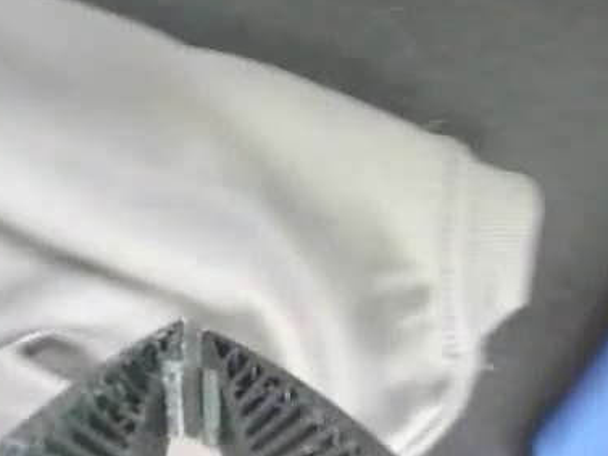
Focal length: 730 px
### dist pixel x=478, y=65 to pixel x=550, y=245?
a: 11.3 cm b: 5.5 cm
b

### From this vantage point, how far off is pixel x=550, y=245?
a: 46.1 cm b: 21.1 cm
b

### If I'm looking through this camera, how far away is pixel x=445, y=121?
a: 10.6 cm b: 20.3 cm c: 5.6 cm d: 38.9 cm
b

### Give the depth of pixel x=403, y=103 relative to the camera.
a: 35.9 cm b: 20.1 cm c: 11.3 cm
b

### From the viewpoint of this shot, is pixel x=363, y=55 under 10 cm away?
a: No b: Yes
a

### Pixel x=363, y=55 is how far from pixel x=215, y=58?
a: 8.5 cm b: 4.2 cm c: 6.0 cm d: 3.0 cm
b

